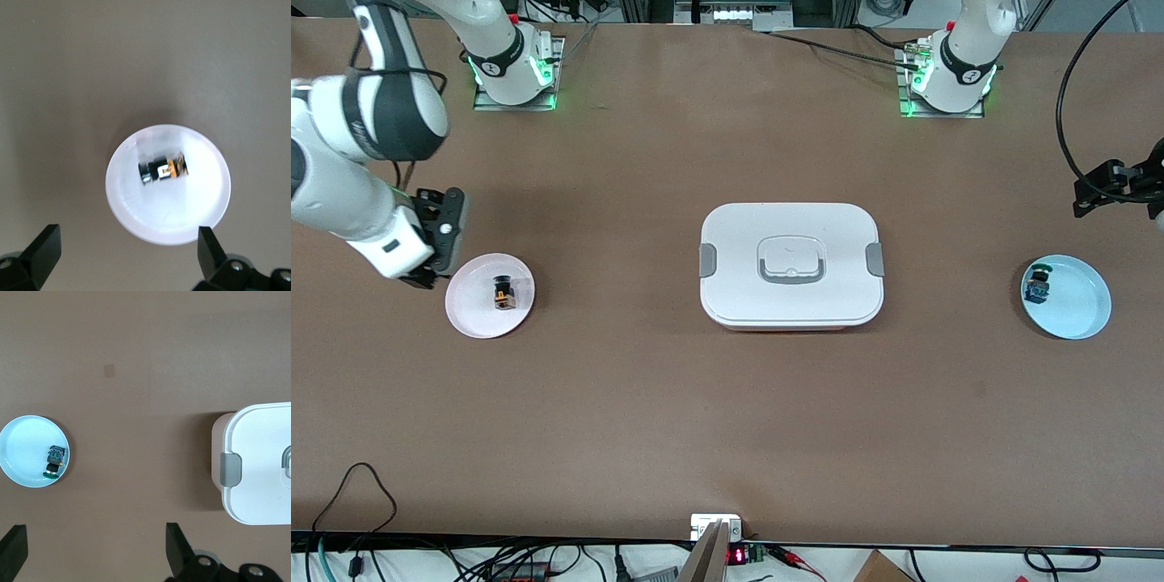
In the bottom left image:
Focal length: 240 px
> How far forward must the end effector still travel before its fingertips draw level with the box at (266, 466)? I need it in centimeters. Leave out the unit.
27
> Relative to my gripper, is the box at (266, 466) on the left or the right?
right
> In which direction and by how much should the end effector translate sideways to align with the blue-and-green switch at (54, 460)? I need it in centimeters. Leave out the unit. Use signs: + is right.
-13
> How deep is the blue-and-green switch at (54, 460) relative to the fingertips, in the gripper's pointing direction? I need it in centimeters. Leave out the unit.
41
